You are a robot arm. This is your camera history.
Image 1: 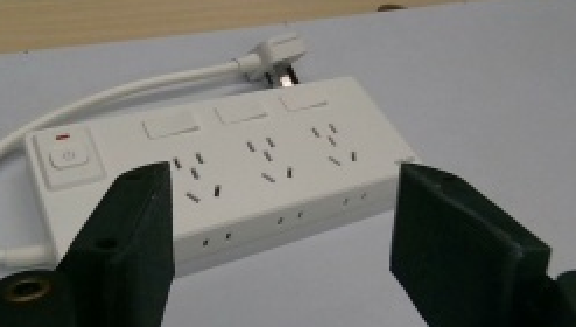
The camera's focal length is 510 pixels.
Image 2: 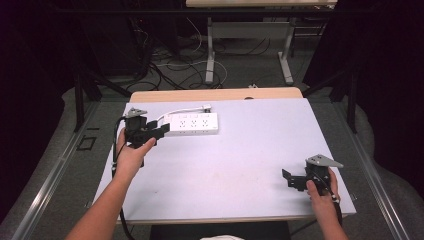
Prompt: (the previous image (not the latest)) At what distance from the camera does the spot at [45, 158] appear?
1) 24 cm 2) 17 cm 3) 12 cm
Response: 1)

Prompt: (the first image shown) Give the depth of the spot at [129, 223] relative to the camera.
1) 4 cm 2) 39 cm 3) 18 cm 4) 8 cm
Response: 4)

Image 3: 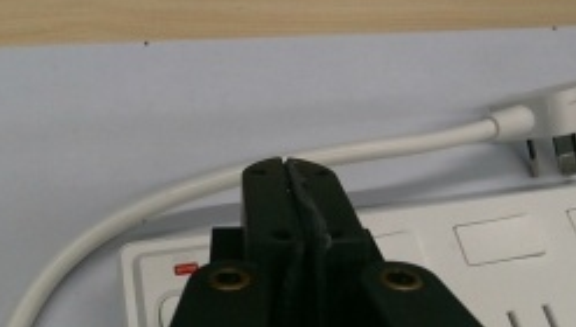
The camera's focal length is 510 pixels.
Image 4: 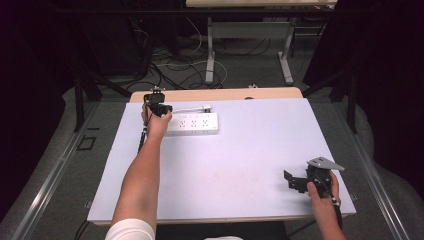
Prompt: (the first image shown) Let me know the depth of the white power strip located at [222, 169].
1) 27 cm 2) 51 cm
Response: 1)

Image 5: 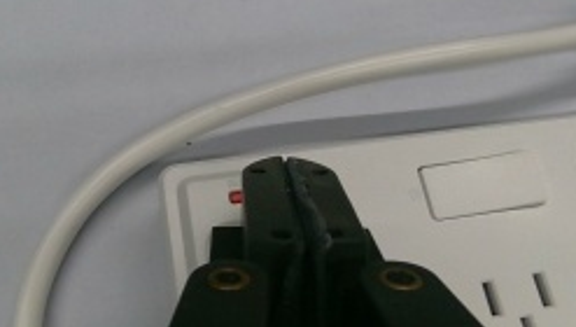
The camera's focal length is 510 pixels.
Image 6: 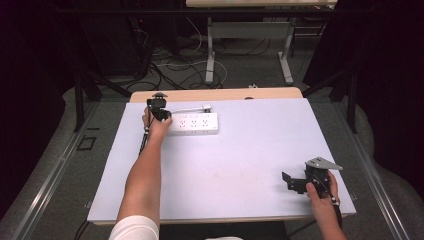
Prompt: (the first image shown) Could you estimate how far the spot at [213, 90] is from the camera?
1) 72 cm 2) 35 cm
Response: 2)

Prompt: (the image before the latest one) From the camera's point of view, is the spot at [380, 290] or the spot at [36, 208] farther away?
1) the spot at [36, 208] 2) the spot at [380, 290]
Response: 1)

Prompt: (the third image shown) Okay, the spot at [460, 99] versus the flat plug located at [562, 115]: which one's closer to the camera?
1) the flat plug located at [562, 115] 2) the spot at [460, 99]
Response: 1)

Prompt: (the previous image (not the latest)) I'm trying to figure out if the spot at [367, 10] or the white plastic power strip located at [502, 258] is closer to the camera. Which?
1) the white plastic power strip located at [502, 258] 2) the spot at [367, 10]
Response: 1)

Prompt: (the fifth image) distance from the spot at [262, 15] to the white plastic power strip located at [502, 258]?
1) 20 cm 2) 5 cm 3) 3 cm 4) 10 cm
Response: 4)

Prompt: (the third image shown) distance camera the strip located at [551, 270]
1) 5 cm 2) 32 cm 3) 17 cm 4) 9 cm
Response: 3)

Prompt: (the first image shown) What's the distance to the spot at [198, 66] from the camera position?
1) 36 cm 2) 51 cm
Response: 1)

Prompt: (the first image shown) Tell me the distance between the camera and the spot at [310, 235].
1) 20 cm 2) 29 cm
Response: 2)

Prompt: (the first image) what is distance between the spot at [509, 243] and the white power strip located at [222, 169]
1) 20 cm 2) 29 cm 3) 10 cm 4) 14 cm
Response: 1)

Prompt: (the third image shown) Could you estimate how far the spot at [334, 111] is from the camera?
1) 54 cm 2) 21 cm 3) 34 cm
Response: 2)

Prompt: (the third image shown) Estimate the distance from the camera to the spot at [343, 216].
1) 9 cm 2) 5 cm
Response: 1)

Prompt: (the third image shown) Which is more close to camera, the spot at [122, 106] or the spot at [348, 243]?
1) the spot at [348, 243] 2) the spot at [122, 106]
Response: 1)

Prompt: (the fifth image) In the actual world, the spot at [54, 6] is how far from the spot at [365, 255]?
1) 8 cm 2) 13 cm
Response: 2)

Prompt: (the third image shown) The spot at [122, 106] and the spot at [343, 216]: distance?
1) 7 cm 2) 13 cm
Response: 2)

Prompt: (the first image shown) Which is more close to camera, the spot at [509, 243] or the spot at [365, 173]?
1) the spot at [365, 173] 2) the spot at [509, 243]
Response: 2)

